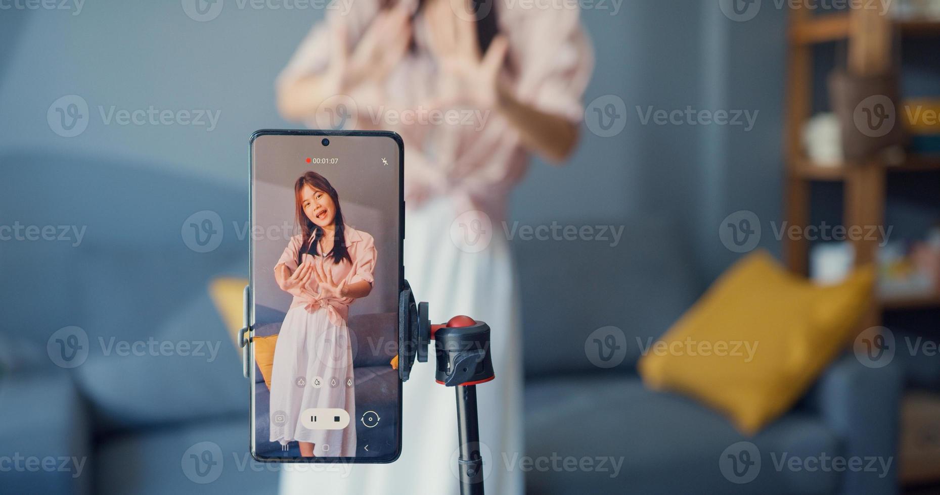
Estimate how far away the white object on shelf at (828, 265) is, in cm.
232.6
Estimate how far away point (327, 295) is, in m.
0.531
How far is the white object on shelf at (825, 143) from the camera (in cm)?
228.3
